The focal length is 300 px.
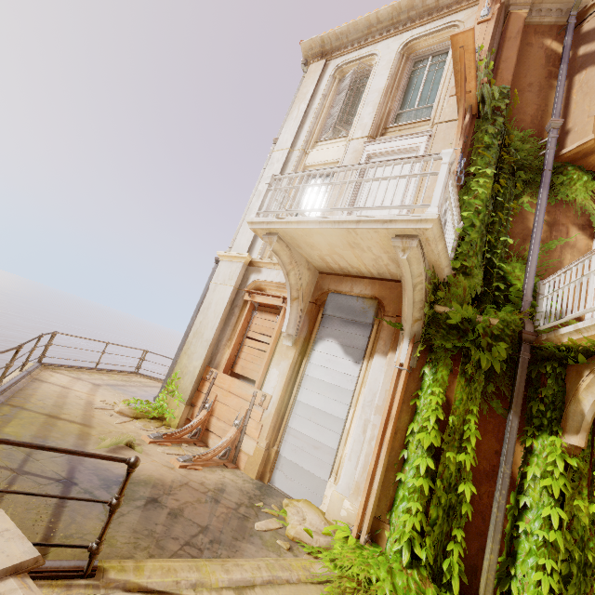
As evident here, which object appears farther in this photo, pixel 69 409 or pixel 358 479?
pixel 69 409

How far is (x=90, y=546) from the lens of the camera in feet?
8.36

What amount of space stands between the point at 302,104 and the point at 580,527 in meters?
11.8

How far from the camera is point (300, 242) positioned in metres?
5.79

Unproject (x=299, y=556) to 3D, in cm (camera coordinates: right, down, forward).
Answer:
(3, 345, 397)

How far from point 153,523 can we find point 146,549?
47 centimetres

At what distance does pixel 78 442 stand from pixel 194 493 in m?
2.13

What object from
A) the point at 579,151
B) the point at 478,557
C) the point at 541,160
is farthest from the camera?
the point at 541,160

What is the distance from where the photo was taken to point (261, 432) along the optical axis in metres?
6.25

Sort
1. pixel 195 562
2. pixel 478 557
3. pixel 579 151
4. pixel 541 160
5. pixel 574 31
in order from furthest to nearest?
pixel 574 31
pixel 541 160
pixel 579 151
pixel 478 557
pixel 195 562

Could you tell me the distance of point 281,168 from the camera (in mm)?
9172

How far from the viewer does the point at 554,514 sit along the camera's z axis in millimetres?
3994

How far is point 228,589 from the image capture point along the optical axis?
2.96m

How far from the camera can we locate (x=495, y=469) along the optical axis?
471cm

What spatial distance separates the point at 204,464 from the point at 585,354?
649cm

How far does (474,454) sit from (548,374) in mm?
1708

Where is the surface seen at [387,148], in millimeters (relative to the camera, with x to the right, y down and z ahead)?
(2228, -3705, 7387)

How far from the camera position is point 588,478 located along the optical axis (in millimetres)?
4203

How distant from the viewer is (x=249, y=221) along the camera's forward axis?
592 cm

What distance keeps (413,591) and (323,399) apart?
117 inches

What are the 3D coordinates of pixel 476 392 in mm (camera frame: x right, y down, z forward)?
(2883, 1535, 4793)

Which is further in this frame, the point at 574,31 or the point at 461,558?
the point at 574,31
